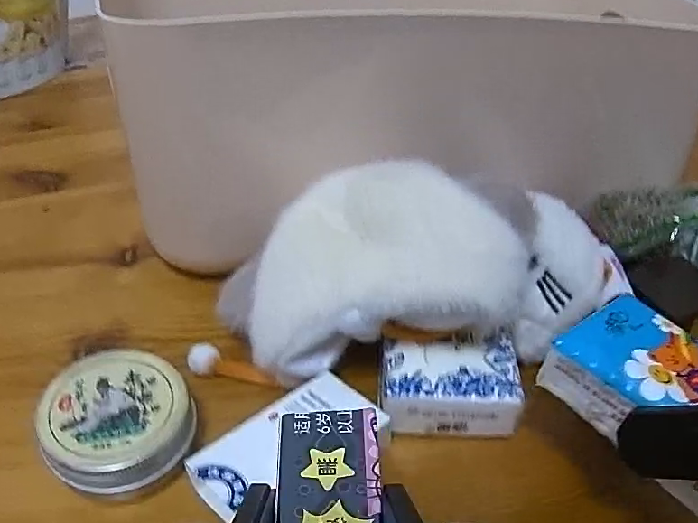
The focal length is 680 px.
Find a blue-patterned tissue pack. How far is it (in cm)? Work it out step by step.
Pixel: (451, 377)
Endpoints: (379, 391), (521, 386)
Size in pixels = sqrt((521 - 379)^2 + (391 - 386)^2) = 142 px
True size ≈ 4.8 cm
Depth = focal length * true size / size in pixels = 680 * 4.8 / 142 = 23.0 cm
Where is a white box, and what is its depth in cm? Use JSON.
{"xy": [240, 444], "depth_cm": 20.8}
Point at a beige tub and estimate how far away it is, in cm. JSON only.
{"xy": [412, 81], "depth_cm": 23.3}
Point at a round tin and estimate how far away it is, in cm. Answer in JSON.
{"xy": [113, 416], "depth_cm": 20.8}
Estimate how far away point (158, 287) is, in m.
0.292
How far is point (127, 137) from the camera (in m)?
0.253
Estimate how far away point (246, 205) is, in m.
0.265
